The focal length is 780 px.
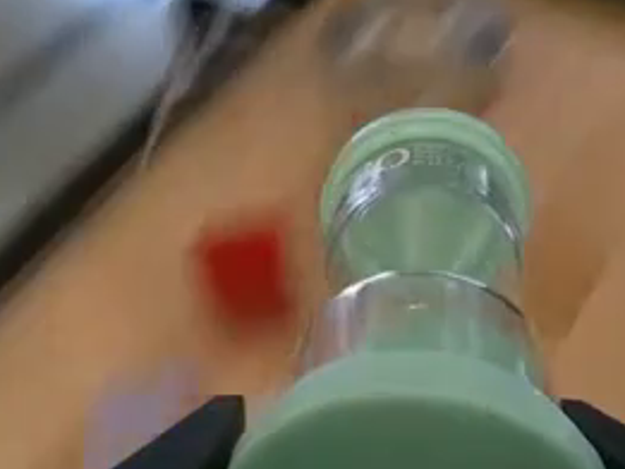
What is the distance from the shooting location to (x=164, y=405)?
14.15 inches

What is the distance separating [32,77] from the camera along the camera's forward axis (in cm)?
202.0

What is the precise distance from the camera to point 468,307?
94 mm

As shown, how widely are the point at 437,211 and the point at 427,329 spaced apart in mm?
38

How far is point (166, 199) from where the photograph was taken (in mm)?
491

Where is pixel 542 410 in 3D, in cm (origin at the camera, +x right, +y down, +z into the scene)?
(2.3, 1.8, 7.6)

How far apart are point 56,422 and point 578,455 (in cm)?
36.4

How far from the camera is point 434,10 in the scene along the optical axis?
1.639 feet

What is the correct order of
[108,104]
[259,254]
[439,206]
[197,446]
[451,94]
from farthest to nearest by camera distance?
[108,104] > [451,94] > [259,254] > [439,206] > [197,446]

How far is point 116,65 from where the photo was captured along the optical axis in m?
2.021

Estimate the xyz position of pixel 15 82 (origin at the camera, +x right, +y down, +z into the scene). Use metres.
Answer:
(-0.755, -0.383, 2.011)

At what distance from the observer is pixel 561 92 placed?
1.719 ft

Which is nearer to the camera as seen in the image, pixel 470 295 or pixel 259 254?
pixel 470 295

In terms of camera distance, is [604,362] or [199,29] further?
[199,29]

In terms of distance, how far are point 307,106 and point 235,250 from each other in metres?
0.184

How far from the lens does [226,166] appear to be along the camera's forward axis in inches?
19.92

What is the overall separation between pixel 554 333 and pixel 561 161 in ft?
0.422

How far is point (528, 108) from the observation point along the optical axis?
0.515 m

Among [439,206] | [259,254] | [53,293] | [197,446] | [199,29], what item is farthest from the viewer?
[199,29]

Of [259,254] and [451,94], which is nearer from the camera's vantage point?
[259,254]

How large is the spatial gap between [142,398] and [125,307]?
8.8 cm

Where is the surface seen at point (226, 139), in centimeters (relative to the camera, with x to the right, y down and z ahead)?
(-5.7, -6.2, 52.2)

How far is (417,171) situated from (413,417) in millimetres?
68
